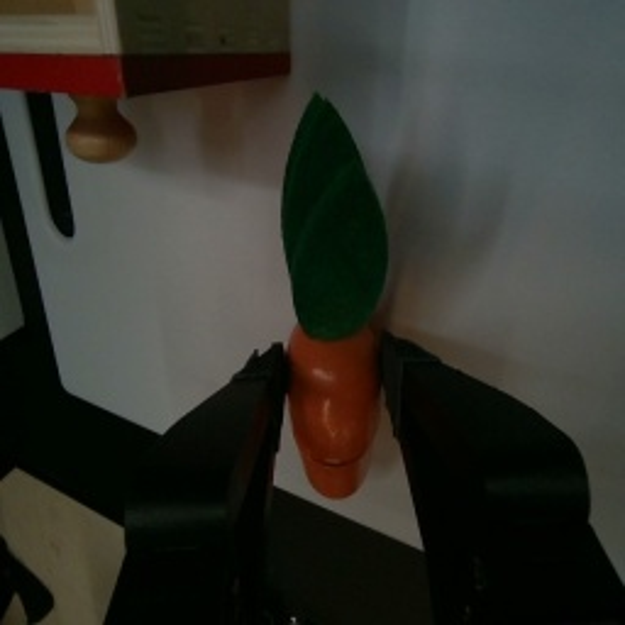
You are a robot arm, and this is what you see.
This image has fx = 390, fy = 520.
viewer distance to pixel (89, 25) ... 3.2 in
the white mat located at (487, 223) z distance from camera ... 5.5 in
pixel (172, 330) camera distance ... 8.7 in
